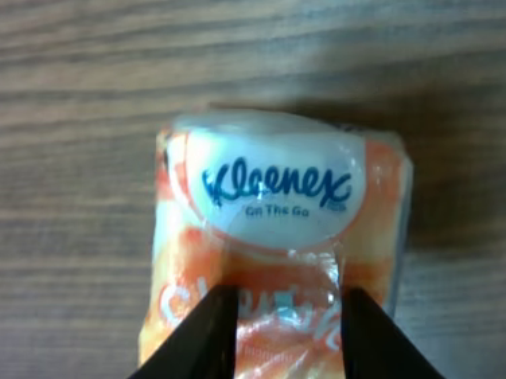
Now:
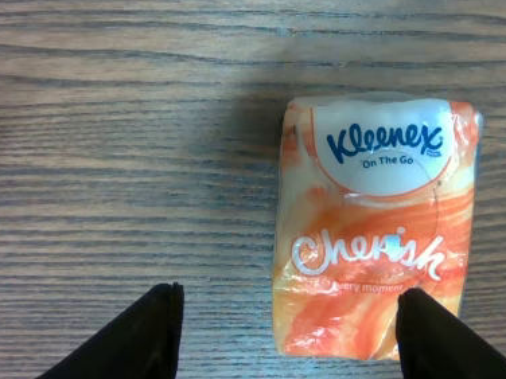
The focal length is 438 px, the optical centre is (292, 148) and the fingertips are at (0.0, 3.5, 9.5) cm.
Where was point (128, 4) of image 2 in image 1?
[6, 41]
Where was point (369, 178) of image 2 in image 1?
[253, 227]
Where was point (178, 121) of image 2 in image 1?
[76, 164]
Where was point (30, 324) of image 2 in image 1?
out of view
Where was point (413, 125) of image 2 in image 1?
[315, 169]
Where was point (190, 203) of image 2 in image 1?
[104, 252]
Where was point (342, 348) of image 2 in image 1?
out of view
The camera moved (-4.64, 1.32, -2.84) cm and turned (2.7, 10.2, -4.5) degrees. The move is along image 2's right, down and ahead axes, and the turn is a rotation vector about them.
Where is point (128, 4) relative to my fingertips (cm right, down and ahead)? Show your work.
Match in image 1: (6, 41)
Lens distortion: small
Without the rotation = (6, 41) rotated by (-2.7, -10.2, 4.5) degrees = (-106, 20)
Disparity in x = -106 − 128 = -234 px
Pixels from centre = -106 − 292 = -398 px
Depth = (focal length × move right − pixels from centre × move ahead) ÷ disparity = (438 × (-4.64) − (-398) × (-2.84)) ÷ (-234) = (-2032.32 − 1130.32) ÷ (-234) = -3162.64 ÷ (-234) = 13.5 cm
Right of the camera = (x − centre x) × depth ÷ focal length = (128 − 292) × 13.5 ÷ 438 = -5.1 cm
Down from the camera = (y − centre y) × depth ÷ focal length = (4 − 148) × 13.5 ÷ 438 = -4.4 cm
From the fingertips = (right, down, depth) − fingertips = (-5.1, -4.4, 13.5) − (0.0, 3.5, 9.5) = (-5.1, -7.9, 4.0) cm
Is that point where the fingertips would close? no
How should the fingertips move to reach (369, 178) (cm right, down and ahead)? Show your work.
Match in image 1: (253, 227)
Lens distortion: small
Without the rotation = (253, 227) rotated by (-2.7, -10.2, 4.5) degrees = (164, 245)
Disparity in x = 164 − 369 = -205 px
Pixels from centre = 164 − 292 = -128 px
Depth = (focal length × move right − pixels from centre × move ahead) ÷ disparity = (438 × (-4.64) − (-128) × (-2.84)) ÷ (-205) = (-2032.32 − 363.52) ÷ (-205) = -2395.84 ÷ (-205) = 11.7 cm
Right of the camera = (x − centre x) × depth ÷ focal length = (369 − 292) × 11.7 ÷ 438 = 2.1 cm
Down from the camera = (y − centre y) × depth ÷ focal length = (178 − 148) × 11.7 ÷ 438 = 0.8 cm
From the fingertips = (right, down, depth) − fingertips = (2.1, 0.8, 11.7) − (0.0, 3.5, 9.5) = (2.1, -2.7, 2.2) cm
Is that point where the fingertips would close? no
